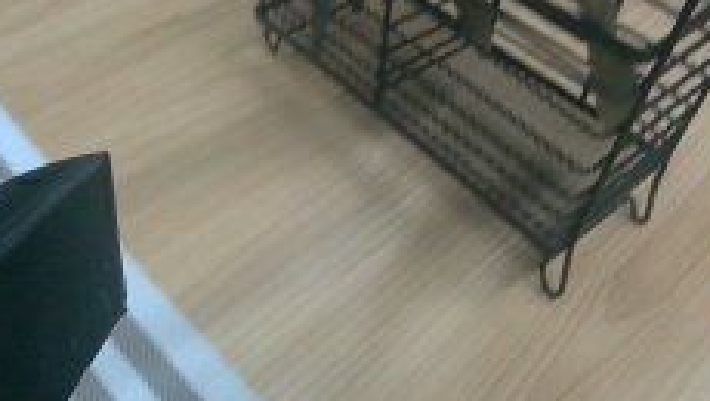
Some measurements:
The spot at pixel 322,137 nearer to the lens than the spot at pixel 371,347? Write 1 for yes and 0 for no. 0
What's the camera's distance to the spot at pixel 115,146? A rough figure will do. Close to 13in.
Determine whether the spot at pixel 158,371 is located at a distance greater than 6.9in from the camera. Write 1 for yes and 0 for no. 1
distance camera the spot at pixel 260,325
A rough figure will do. 11in from the camera.
Is the spot at pixel 285,223 less than 30in from the camera? Write 1 for yes and 0 for no. 1
Tell me the distance between the camera and the spot at pixel 341,251. A rough figure will do. Somewhere near 11in.
How far off is the spot at pixel 285,223 from the spot at pixel 322,137? A rough figure will do. 2in or so.
What's the length of the vector from the spot at pixel 341,251 to the spot at pixel 371,347? A rough figure will do. Estimated: 2in.
